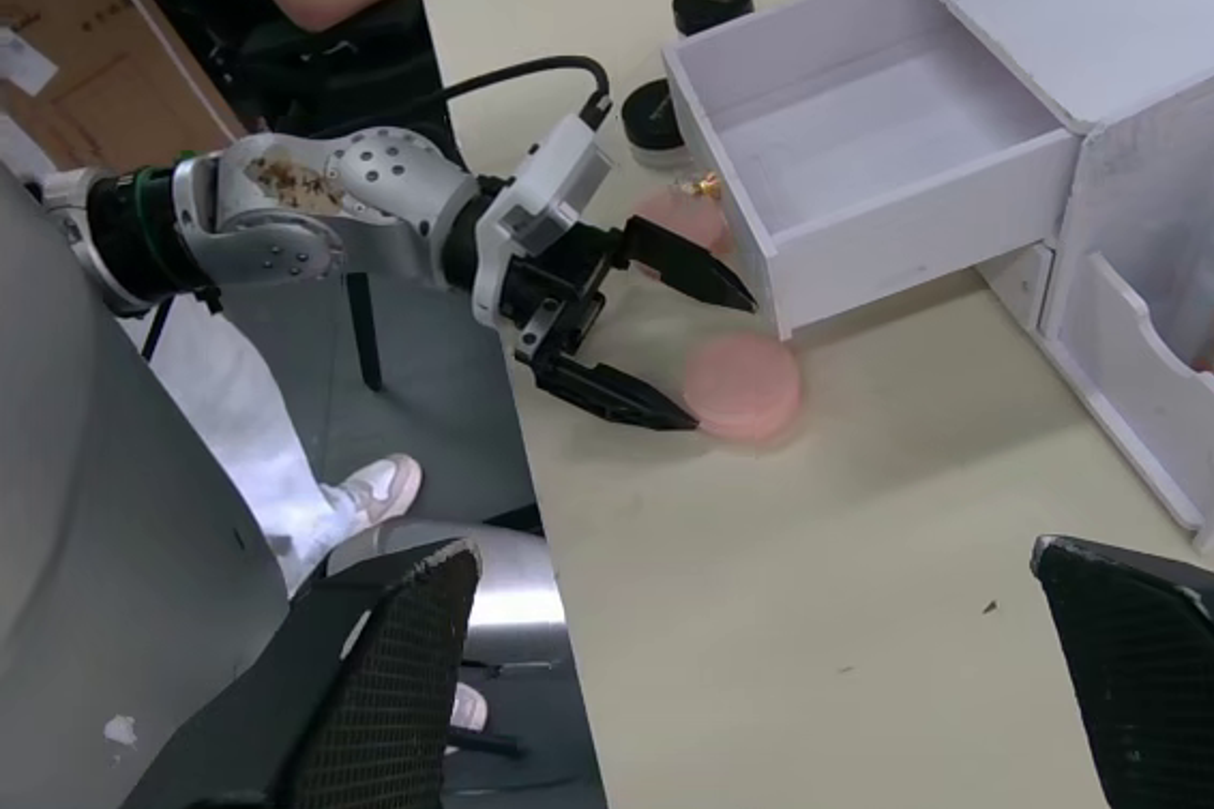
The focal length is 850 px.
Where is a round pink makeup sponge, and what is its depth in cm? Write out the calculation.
Position in the image: (741, 387)
Edges: (685, 388), (798, 388)
Apparent span = 798 - 685 = 113 px
Physical span ≈ 5.2 cm
Distance from the camera = focal length · physical span / apparent span = 850 · 5.2 / 113 = 39.1 cm
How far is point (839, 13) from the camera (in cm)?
37.8
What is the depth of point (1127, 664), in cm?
8.5
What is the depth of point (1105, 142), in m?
0.286
